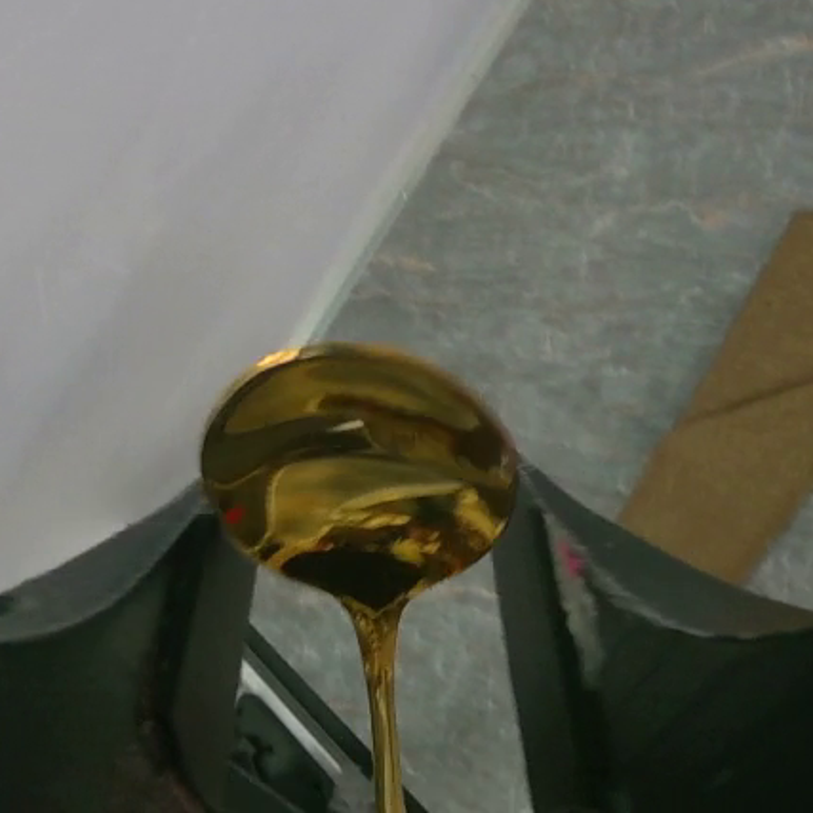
The gold spoon at (358, 471) is at a depth of 4 inches.
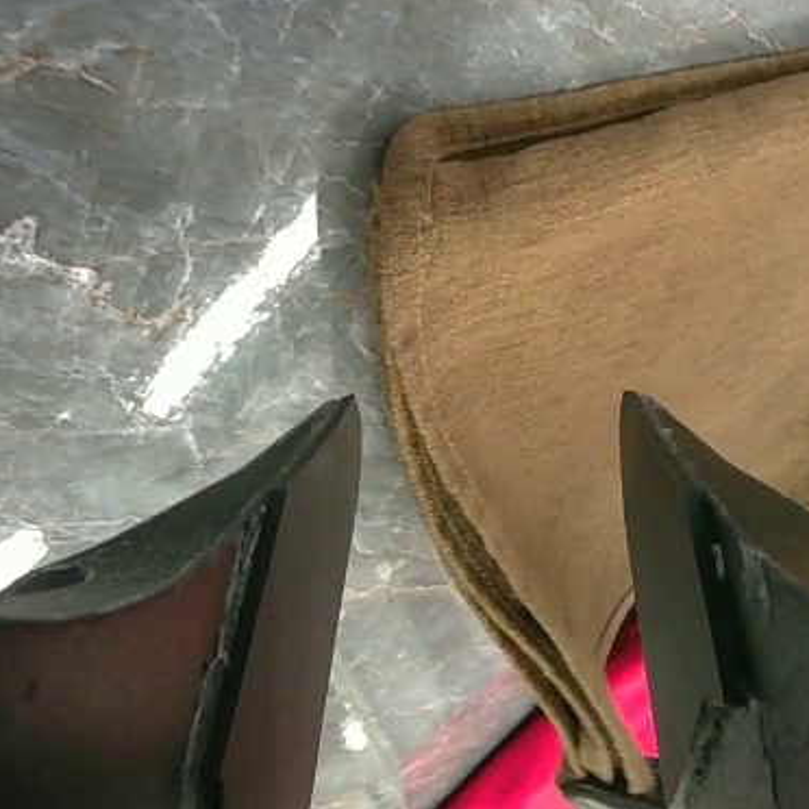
The red cloth at (512, 794) is at a depth of 17 inches.
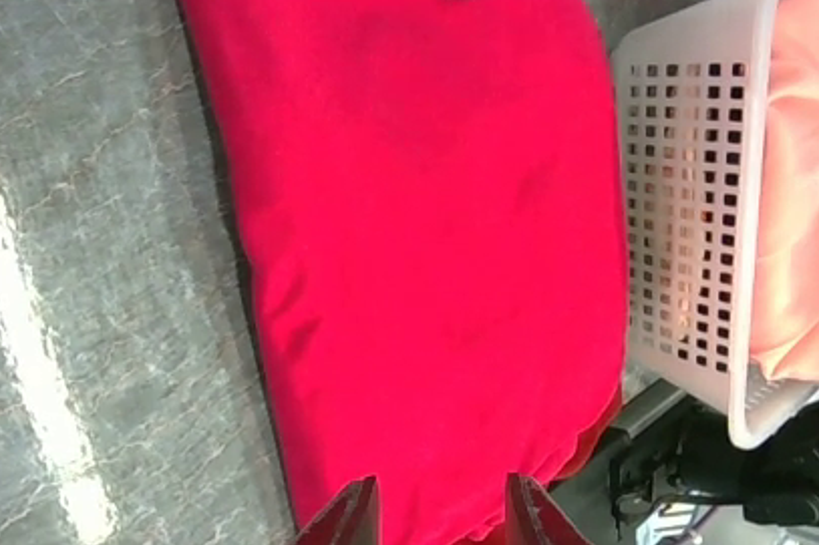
The red cloth at (407, 81) is at a depth of 12 inches.
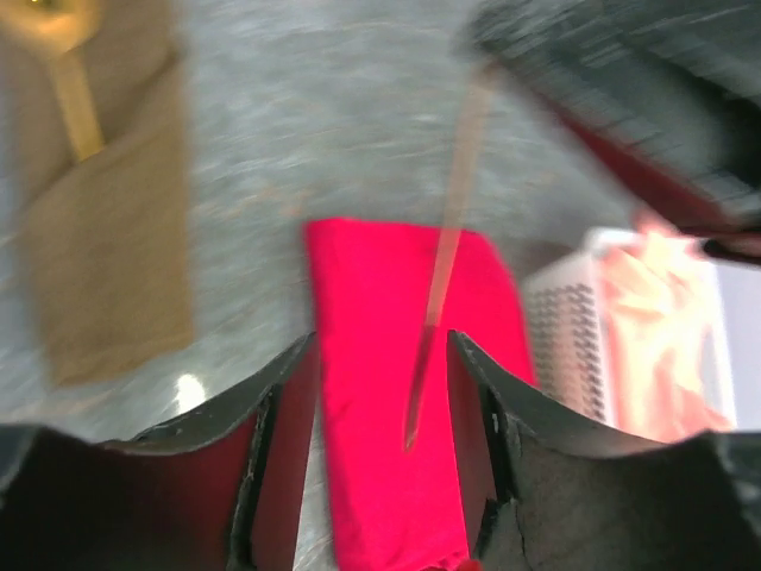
The white basket at (568, 344) is at a depth of 18 inches.
